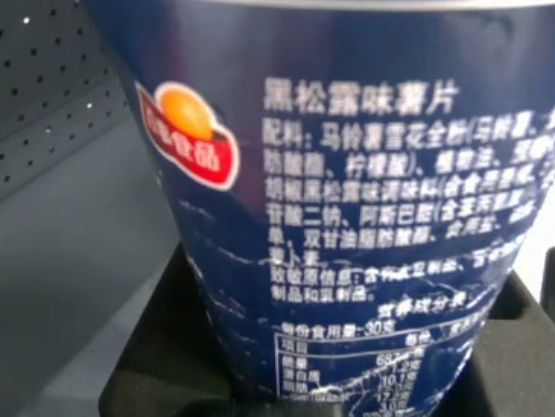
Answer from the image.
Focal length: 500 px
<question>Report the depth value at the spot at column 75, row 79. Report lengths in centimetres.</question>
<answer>Looks like 45.3 cm.</answer>
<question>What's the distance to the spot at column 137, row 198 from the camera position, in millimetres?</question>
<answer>Approximately 458 mm.</answer>
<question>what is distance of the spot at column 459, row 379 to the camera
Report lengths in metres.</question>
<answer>I'd say 0.074 m.</answer>
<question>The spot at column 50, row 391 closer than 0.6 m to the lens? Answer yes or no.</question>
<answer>yes</answer>
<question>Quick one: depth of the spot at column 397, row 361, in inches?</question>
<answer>About 2.4 in from the camera.</answer>
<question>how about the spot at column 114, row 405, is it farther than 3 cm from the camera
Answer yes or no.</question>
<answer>yes</answer>
